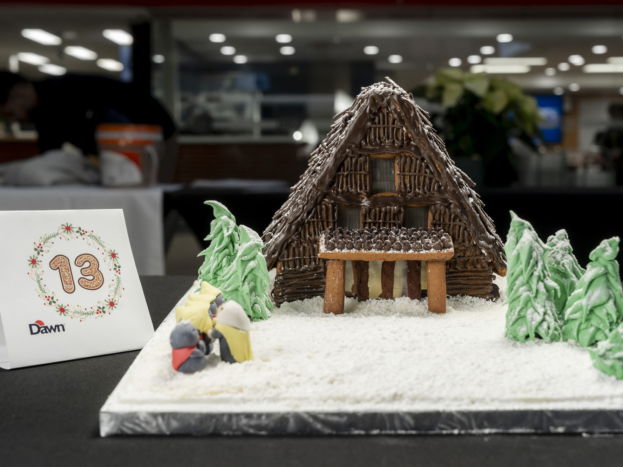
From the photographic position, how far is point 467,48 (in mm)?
3620

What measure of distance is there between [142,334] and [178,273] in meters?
1.94

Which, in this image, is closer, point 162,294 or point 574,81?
point 162,294

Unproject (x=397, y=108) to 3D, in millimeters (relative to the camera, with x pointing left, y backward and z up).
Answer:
(-176, -1064, 256)

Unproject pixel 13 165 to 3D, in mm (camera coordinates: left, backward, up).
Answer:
(1377, -2393, 313)

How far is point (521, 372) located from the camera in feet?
2.44

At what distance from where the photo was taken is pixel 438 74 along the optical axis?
7.06 ft

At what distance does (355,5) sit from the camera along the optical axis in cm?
335

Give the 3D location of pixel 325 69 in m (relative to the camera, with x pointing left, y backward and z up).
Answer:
(-0.10, -3.72, 1.18)

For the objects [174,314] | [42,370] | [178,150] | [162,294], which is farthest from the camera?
[178,150]

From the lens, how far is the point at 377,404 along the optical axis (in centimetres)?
68

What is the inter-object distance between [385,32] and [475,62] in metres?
0.68

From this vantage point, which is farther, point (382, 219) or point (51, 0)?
point (51, 0)

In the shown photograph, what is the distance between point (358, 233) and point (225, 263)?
0.28m

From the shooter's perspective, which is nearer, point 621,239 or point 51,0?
point 621,239

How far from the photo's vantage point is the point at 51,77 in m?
3.15

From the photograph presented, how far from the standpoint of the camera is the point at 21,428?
67cm

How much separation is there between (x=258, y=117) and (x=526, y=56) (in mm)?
1919

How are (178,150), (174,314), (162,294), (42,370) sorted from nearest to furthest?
(42,370), (174,314), (162,294), (178,150)

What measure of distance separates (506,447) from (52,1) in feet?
11.9

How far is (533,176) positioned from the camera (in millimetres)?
2663

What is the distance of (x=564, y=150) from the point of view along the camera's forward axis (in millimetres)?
3665

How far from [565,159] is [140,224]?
2.18 metres
